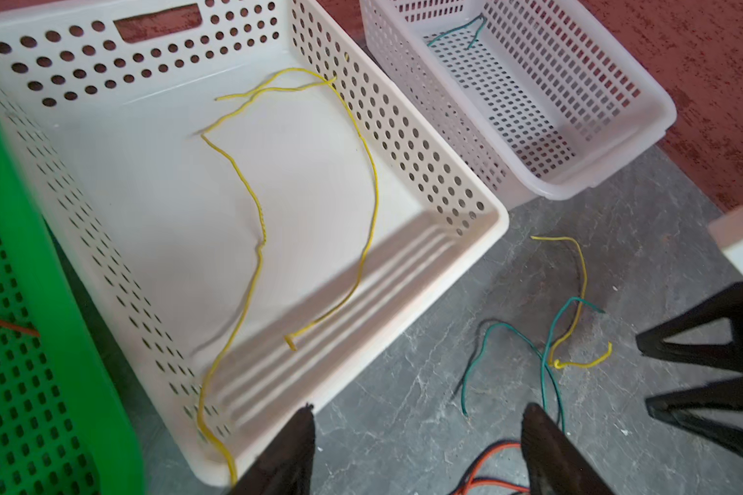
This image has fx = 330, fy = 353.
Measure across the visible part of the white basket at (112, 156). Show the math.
Physical size ≈ 25.3 cm
Opposite edges: (73, 264), (387, 78)
Apparent size = √((387 - 73)² + (264 - 78)²) = 365 px
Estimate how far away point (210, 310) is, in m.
0.256
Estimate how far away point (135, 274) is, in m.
0.250
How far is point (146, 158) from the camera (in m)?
0.293
